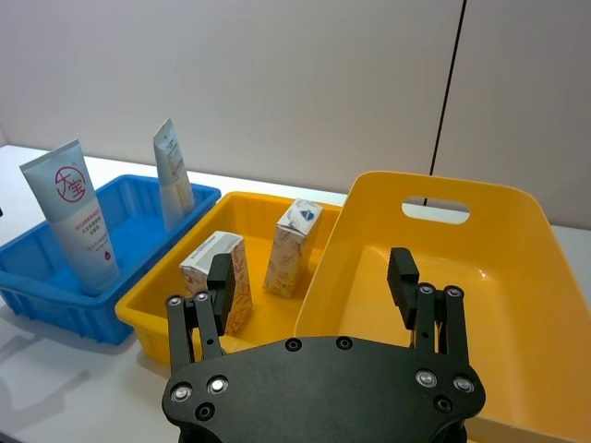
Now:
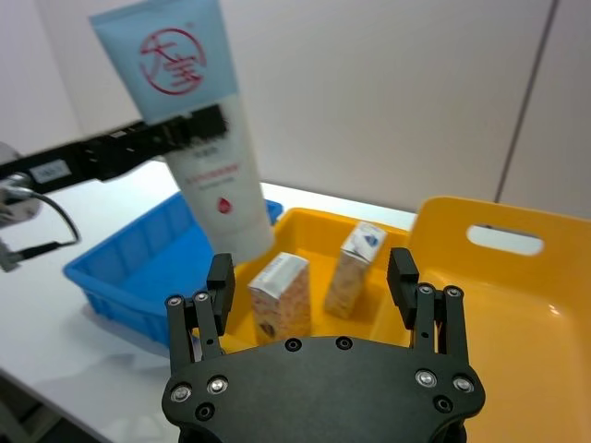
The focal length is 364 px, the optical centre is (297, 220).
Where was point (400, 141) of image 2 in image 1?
[336, 122]
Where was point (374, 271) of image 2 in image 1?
[313, 250]
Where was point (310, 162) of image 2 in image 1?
[250, 148]
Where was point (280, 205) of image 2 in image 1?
[218, 190]
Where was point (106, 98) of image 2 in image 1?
[23, 85]
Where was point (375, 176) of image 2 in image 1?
[314, 159]
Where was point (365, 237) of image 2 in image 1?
[301, 212]
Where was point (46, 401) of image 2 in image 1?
out of view
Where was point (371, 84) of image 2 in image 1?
[304, 65]
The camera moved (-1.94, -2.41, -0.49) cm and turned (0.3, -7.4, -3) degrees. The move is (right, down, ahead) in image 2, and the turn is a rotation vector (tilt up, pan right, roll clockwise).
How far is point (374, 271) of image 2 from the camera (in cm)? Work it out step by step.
Same point in image 1: (313, 250)
Lens distortion: small
With the camera's turn undone = (313, 250) rotated by (-0.3, 7.4, 3) degrees = (359, 254)
Disparity in y = 254 - 271 = -17 px
Pixels from centre = 254 - 220 = 34 px
Depth = (focal length · move down - pixels from centre · move ahead) / disparity = (364 · (-2.41) - 34 · (-0.49)) / (-17) = (-877.24 - (-16.66)) / (-17) = -860.58 / (-17) = 50.6 cm
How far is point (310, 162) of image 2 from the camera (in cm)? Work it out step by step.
Same point in image 1: (250, 148)
Lens distortion: small
With the camera's turn undone = (250, 148) rotated by (-0.3, 7.4, 3) degrees = (301, 149)
Disparity in y = 149 - 162 = -13 px
Pixels from centre = 149 - 220 = -71 px
Depth = (focal length · move down - pixels from centre · move ahead) / disparity = (364 · (-2.41) - (-71) · (-0.49)) / (-13) = (-877.24 - 34.79) / (-13) = -912.03 / (-13) = 70.2 cm
